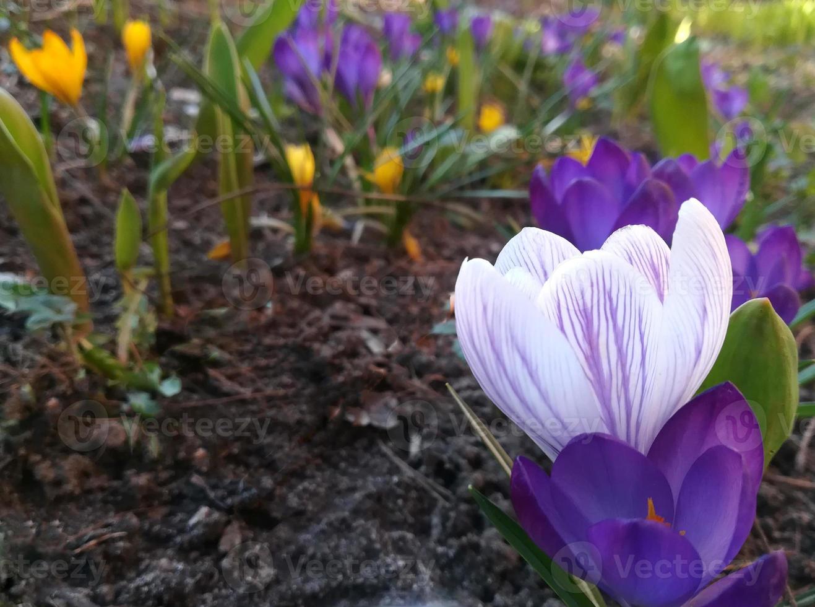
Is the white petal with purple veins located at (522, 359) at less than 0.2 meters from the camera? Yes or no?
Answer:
yes
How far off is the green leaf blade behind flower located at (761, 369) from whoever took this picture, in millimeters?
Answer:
173 millimeters from the camera.
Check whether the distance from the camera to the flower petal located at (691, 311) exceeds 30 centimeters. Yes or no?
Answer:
no
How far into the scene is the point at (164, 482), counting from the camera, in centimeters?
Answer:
Close to 25.6 centimeters.
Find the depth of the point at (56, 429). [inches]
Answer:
I'd estimate 10.2 inches.
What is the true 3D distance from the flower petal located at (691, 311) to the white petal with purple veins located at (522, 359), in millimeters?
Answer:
Close to 33 millimeters.
